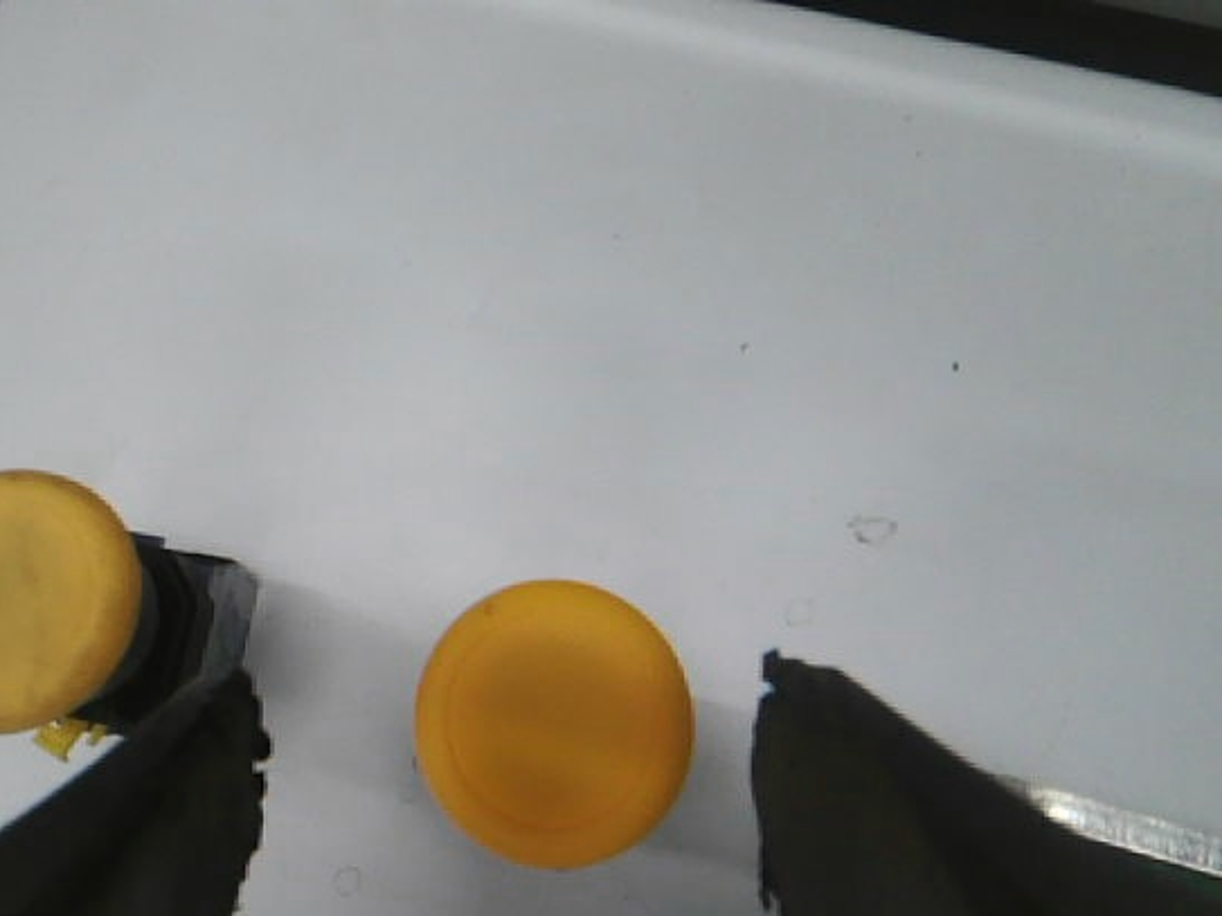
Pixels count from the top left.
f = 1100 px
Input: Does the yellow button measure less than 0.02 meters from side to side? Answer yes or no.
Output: No.
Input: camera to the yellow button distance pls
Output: 0.15 meters.
